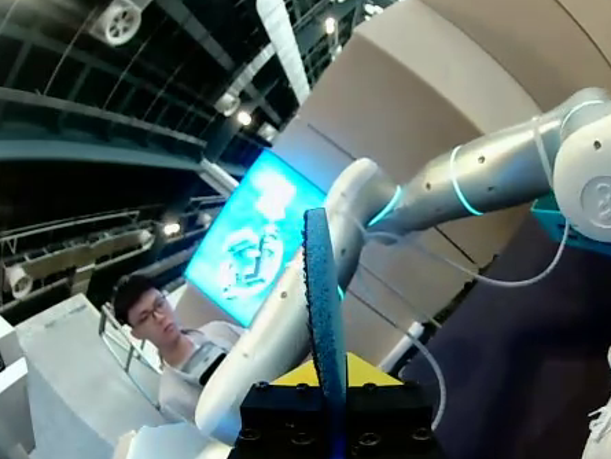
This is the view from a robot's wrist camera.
Between the spot at pixel (326, 147) and the spot at pixel (412, 54), the lens is nearest to the spot at pixel (412, 54).
Between the spot at pixel (166, 443) and the spot at pixel (166, 36), the lens is nearest to the spot at pixel (166, 443).
Between the spot at pixel (275, 95) and the spot at pixel (497, 219), the lens is nearest to the spot at pixel (497, 219).
